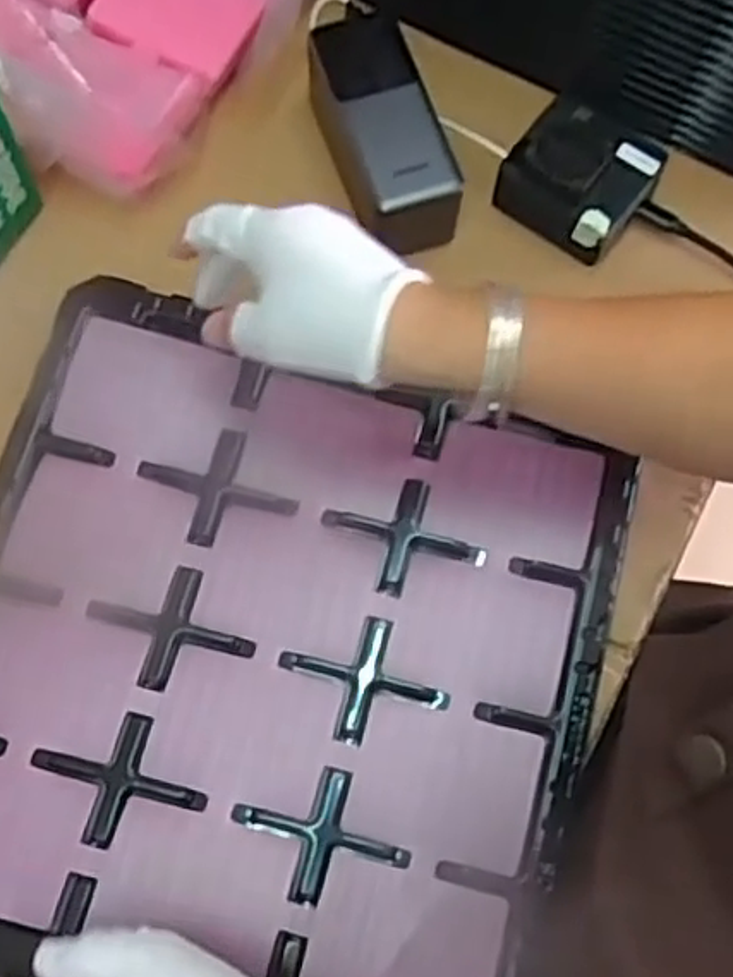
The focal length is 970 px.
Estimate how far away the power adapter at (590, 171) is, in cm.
56.8
